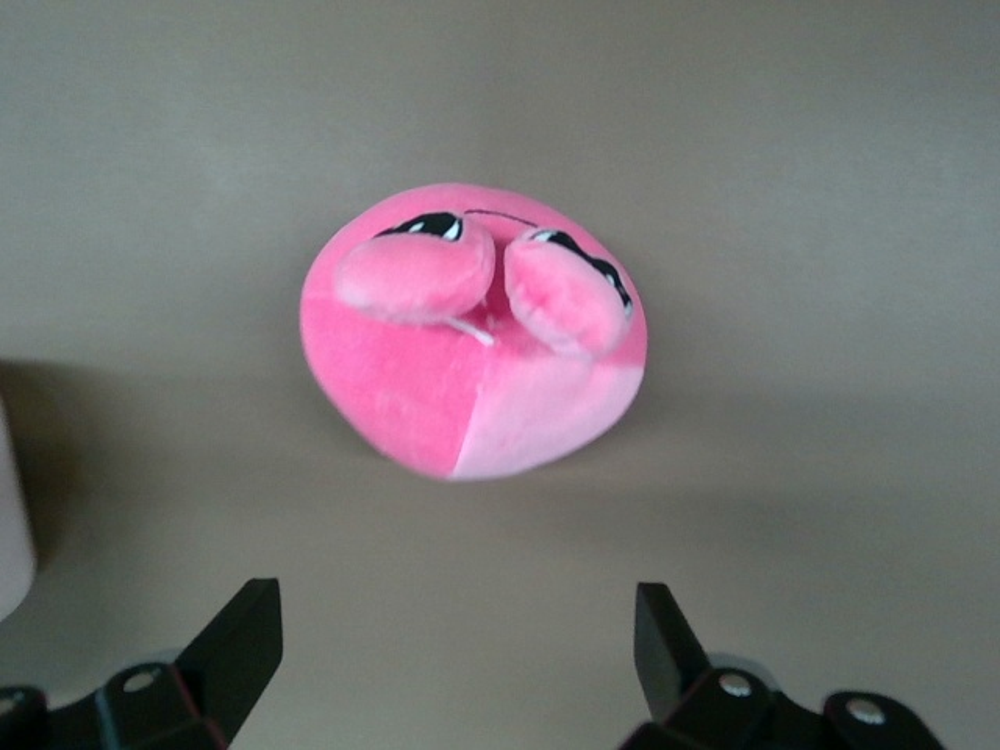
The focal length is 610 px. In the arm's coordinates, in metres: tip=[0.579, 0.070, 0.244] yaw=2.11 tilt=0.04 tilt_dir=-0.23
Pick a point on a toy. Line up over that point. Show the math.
Toy: at (474, 328)
Where the gripper would land: (487, 458)
Gap right in the image ≈ -0.003 m
Gap up in the image ≈ 0.066 m
Image right, in the arm's axes = (cos(yaw), sin(yaw)) = (cos(2.11), sin(2.11)) = (-0.513, 0.858)
Image up, in the arm's axes = (-sin(yaw), cos(yaw)) = (-0.858, -0.513)
Move = gap right × image right + gap up × image up = -0.003 × (-0.513, 0.858) + 0.066 × (-0.858, -0.513) = (-0.055, -0.036) m
New position = tip + move = (0.579, 0.070) + (-0.055, -0.036) = (0.524, 0.034) m
Length of the move = √((-0.055)² + (-0.036)²) = 0.066 m
Lined up already (within 0.02 m)? 0.066 ≥ 0.02, so no
